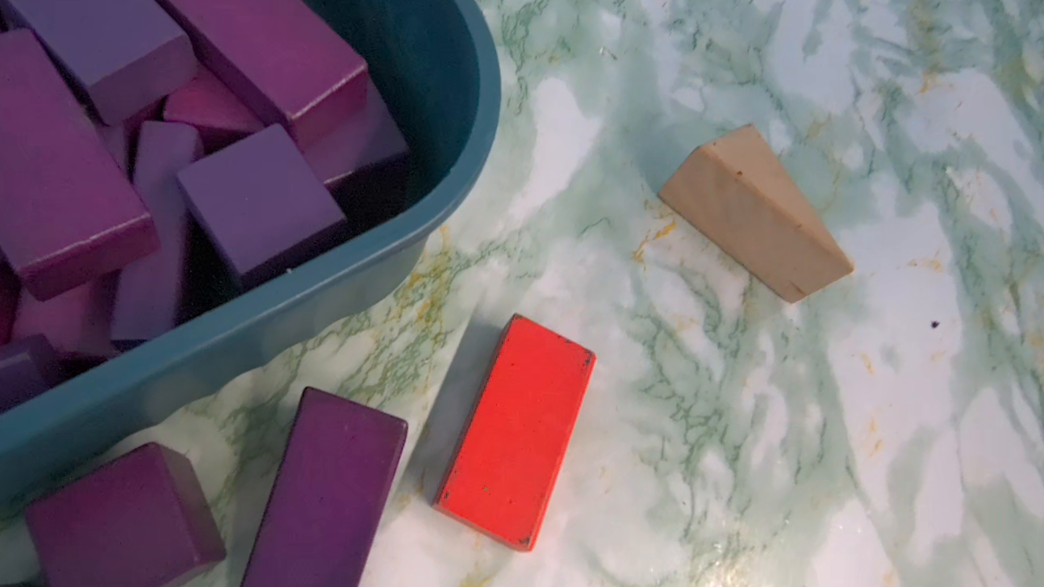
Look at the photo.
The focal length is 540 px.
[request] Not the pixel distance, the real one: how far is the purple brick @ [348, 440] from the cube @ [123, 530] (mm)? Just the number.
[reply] 55
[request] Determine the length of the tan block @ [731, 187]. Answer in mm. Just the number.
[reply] 67
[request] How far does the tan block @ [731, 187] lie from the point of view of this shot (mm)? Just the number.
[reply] 194
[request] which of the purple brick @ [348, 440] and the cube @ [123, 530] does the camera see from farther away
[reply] purple brick
